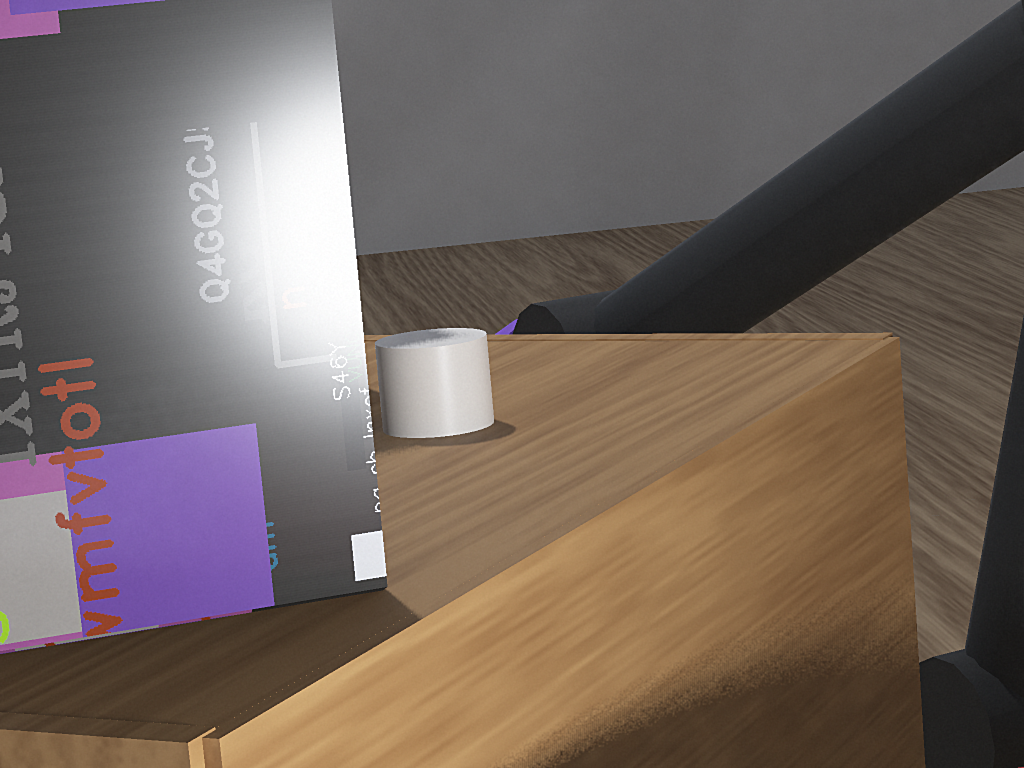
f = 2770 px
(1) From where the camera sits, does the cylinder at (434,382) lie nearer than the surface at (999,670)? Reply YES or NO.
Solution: YES
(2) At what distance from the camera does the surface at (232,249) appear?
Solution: approximately 21.2 inches
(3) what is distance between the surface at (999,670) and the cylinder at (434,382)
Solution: approximately 16.1 inches
